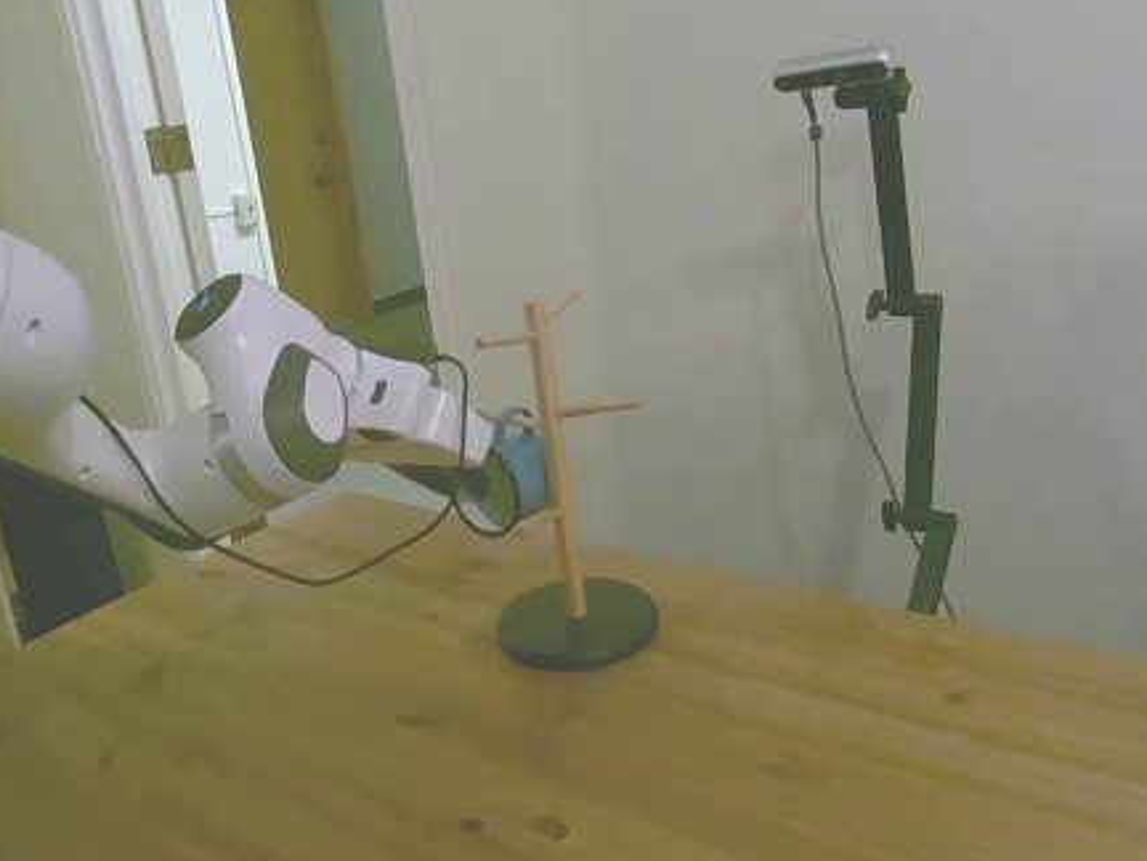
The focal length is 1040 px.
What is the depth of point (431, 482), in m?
1.013
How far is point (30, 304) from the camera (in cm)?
55.9
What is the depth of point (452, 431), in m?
0.862
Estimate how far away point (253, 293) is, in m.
0.784
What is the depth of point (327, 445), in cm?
75.1
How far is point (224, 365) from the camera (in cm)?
75.6
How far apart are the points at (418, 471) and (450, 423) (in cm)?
15.2
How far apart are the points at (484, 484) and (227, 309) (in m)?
0.337
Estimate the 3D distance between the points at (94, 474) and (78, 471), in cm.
1.3
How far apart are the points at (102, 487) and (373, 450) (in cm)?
27.1
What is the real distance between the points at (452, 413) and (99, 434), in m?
0.277
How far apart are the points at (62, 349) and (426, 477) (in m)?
0.476
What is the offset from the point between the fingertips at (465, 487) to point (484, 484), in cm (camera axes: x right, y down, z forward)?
1.9, -0.5, -2.3
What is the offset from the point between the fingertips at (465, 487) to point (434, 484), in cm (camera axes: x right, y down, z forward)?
-3.1, -0.3, -0.6
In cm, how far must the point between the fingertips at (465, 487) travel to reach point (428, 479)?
3.9
